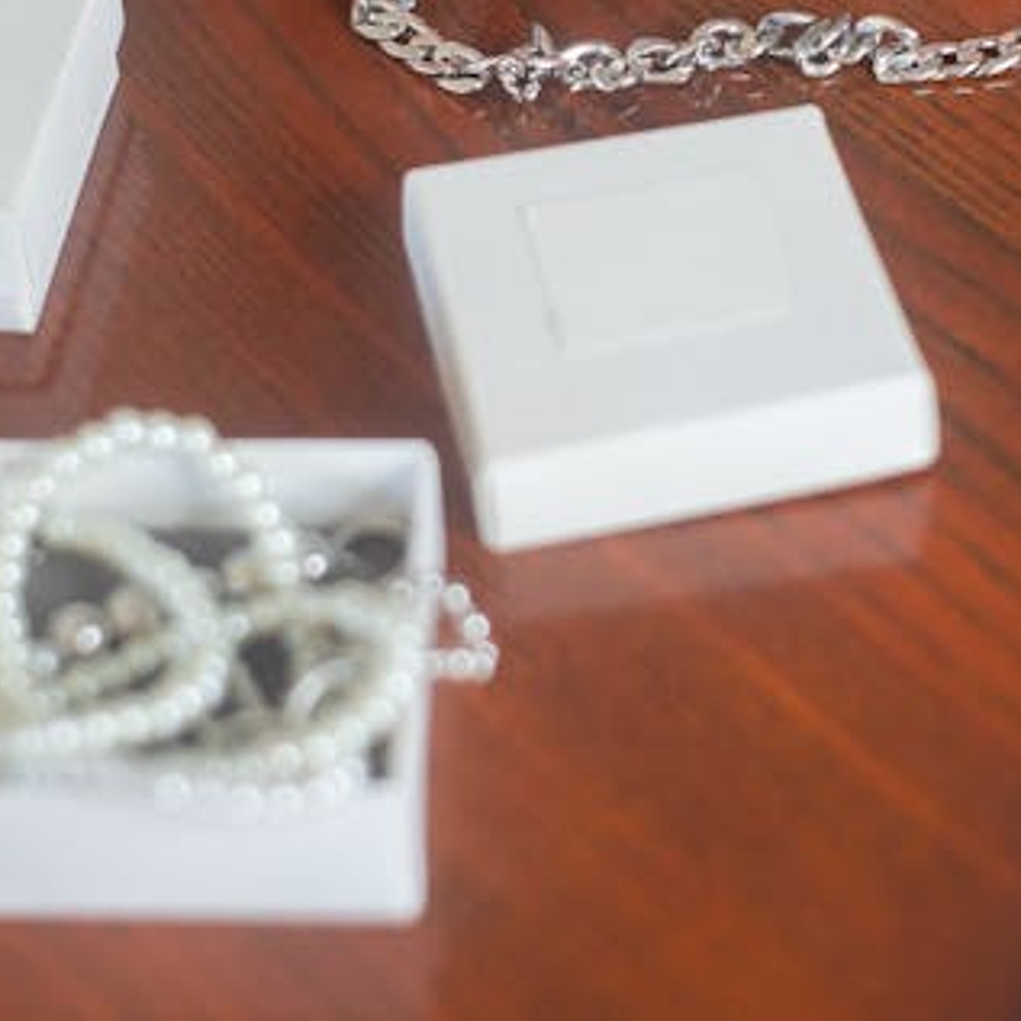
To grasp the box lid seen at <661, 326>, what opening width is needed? 4 inches
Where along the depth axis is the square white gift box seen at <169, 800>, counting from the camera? 23 inches
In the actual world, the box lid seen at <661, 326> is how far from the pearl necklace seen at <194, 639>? 4 inches
